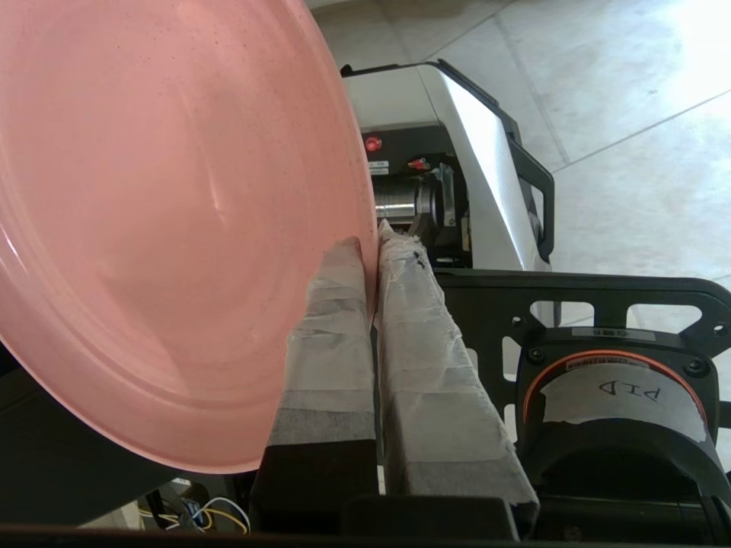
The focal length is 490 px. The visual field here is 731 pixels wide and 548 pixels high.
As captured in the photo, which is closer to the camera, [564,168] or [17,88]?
[17,88]

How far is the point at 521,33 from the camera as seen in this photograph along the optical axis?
3.112ft

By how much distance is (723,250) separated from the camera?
3.243 feet

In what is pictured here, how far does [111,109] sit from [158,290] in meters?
0.08

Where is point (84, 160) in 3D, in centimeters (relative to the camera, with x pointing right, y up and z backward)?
(-12.0, 4.9, -20.1)

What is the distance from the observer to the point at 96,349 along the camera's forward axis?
0.706 feet

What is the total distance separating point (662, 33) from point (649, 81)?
78mm

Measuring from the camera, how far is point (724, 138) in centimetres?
91.7

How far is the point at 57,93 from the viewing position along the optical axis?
18.7 cm

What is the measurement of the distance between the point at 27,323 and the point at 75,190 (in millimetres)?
63

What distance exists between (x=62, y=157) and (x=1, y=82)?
3.4cm

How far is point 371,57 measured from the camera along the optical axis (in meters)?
1.05

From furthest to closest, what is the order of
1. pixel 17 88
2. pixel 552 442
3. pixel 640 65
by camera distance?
pixel 640 65
pixel 552 442
pixel 17 88

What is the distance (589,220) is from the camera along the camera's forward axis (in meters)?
1.05

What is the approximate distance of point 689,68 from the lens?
0.89 m

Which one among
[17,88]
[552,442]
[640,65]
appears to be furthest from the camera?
[640,65]

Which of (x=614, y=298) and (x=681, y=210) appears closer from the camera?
(x=614, y=298)

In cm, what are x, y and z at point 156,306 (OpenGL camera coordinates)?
(-9.6, -1.5, -21.8)

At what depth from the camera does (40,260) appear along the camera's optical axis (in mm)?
211

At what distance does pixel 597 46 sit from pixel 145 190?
0.96 meters

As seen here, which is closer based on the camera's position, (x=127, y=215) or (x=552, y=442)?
(x=127, y=215)

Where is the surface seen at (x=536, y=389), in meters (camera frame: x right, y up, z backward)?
(0.098, -0.067, -0.291)

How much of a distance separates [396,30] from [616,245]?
25.06 inches
